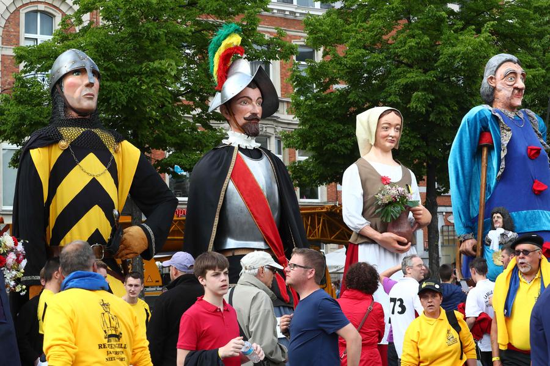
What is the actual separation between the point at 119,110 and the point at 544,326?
13.2 m

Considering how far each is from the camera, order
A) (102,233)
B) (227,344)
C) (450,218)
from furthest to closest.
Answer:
(450,218)
(102,233)
(227,344)

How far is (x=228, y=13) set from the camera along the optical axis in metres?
20.5

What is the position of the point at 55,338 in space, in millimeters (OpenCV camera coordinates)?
(-1133, 806, 4562)

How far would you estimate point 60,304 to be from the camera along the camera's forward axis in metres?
4.68

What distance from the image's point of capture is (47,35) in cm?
2816

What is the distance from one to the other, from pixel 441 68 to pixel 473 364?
13.8 metres

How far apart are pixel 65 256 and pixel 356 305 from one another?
9.36 ft

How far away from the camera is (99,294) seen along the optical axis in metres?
4.92

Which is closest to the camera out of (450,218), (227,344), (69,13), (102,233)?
(227,344)

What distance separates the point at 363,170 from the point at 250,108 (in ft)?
4.93

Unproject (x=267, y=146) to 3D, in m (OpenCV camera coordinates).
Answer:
(-0.26, -1.36, 32.47)

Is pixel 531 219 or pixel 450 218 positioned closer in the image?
pixel 531 219

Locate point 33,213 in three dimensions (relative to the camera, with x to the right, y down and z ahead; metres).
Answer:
(-1.69, 0.22, 6.19)

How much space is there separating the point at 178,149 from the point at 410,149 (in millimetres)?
5511

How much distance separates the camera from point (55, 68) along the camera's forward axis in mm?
6789

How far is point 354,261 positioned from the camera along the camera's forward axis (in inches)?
323

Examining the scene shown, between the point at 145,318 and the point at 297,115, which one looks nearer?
the point at 145,318

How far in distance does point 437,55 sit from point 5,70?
46.7 feet

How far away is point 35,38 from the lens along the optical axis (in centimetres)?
2802

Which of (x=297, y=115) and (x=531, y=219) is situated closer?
(x=531, y=219)

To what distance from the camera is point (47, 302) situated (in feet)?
17.2

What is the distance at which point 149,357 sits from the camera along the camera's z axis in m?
5.19
